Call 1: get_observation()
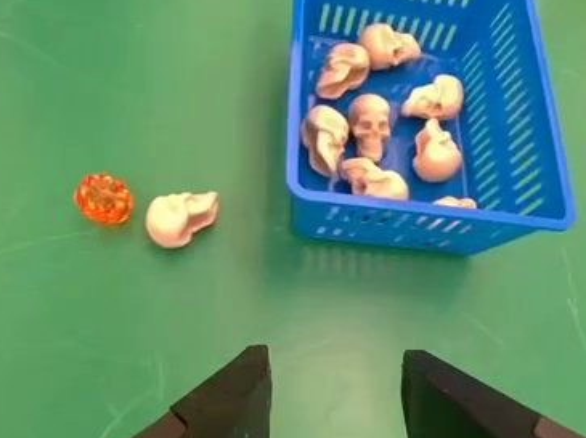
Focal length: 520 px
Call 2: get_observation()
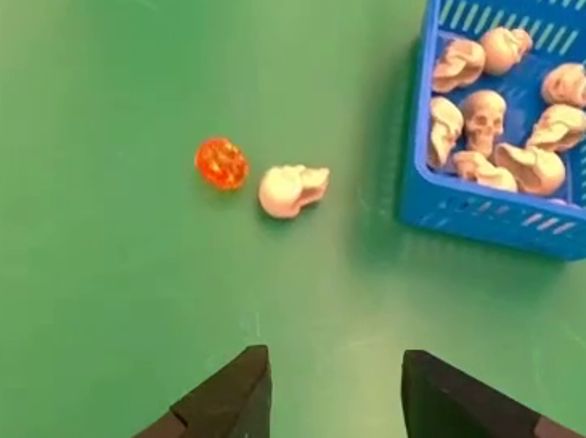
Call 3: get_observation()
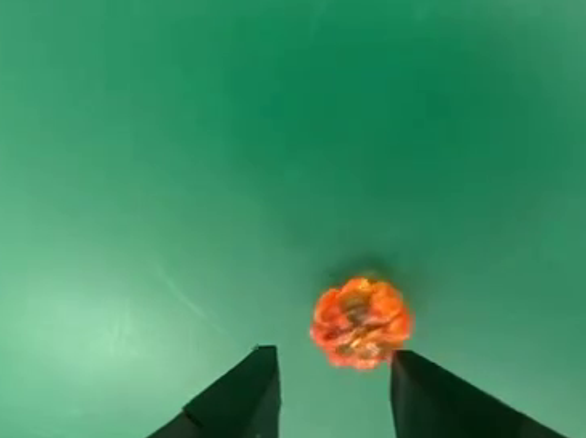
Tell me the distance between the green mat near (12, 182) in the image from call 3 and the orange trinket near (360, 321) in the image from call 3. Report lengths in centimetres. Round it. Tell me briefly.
approx 8cm
